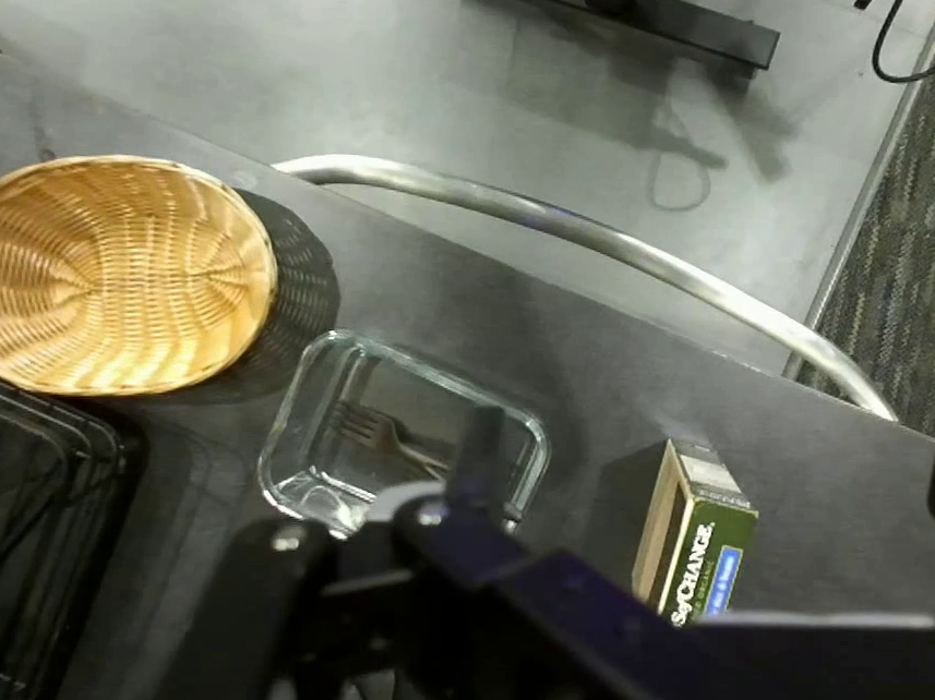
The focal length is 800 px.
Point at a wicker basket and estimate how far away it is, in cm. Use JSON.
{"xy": [109, 276], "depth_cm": 59.1}
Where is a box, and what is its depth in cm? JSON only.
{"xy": [692, 536], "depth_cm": 39.7}
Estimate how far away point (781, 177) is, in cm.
145.2
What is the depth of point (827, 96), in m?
1.440
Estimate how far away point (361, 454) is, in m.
0.587
